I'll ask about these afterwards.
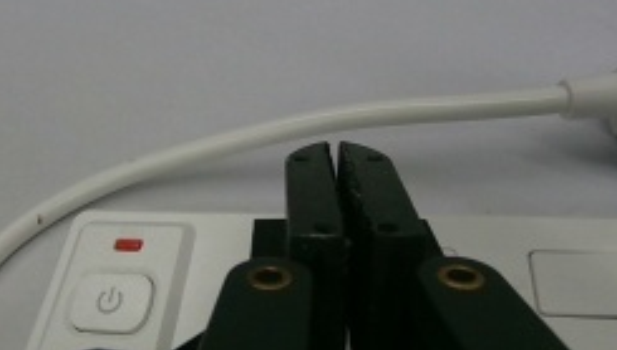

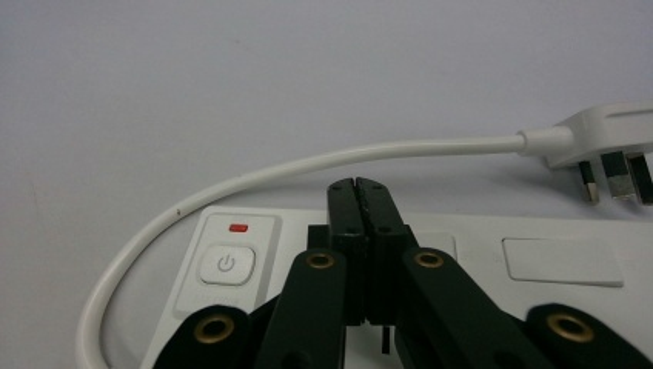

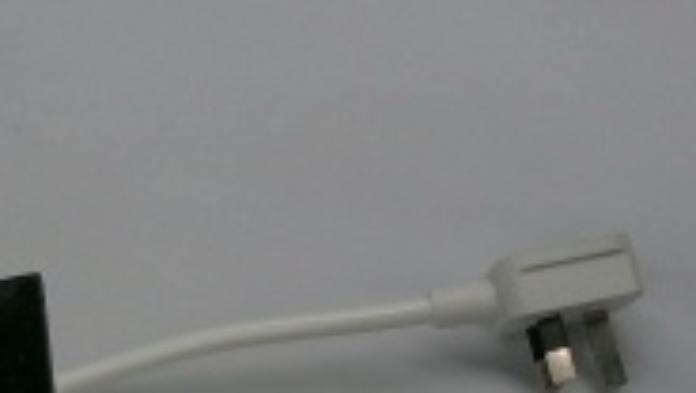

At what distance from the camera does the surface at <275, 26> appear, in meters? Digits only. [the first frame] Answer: 0.201
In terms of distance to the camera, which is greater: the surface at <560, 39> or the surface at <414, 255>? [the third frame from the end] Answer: surface at <560, 39>
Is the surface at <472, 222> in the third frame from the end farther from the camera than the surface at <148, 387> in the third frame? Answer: no
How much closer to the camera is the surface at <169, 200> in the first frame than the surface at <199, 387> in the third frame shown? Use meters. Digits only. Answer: 0.073
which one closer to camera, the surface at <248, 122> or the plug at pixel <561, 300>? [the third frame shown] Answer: plug at pixel <561, 300>
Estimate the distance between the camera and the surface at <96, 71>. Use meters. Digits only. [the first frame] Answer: 0.199
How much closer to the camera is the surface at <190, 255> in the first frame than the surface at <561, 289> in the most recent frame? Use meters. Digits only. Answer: 0.081
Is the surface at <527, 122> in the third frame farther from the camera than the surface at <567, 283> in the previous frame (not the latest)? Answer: yes
